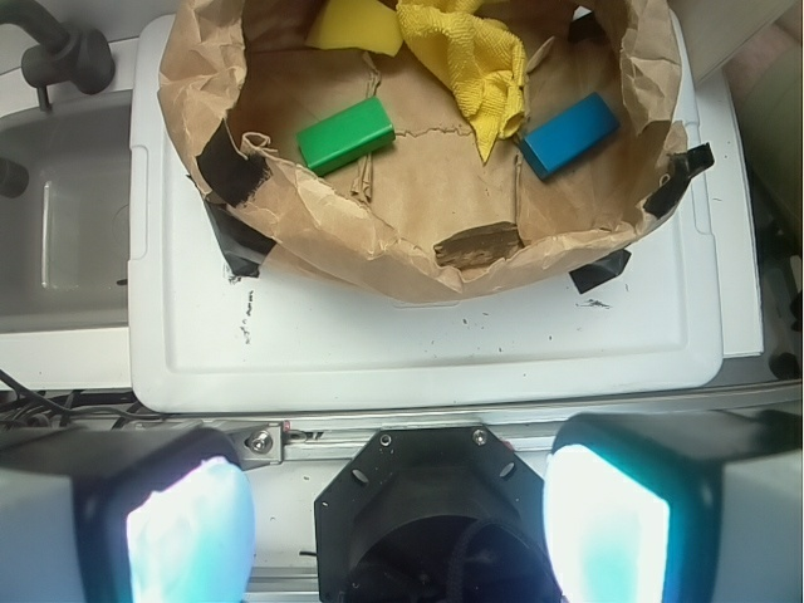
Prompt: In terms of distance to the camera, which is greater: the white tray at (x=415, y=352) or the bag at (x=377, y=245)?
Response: white tray

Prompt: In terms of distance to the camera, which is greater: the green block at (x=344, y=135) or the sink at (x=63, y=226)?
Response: sink

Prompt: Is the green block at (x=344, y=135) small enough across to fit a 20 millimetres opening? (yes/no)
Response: No

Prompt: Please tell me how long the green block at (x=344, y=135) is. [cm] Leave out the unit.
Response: 6

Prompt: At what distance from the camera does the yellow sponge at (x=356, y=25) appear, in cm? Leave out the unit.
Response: 25

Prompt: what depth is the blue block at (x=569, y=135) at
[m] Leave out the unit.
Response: 0.27

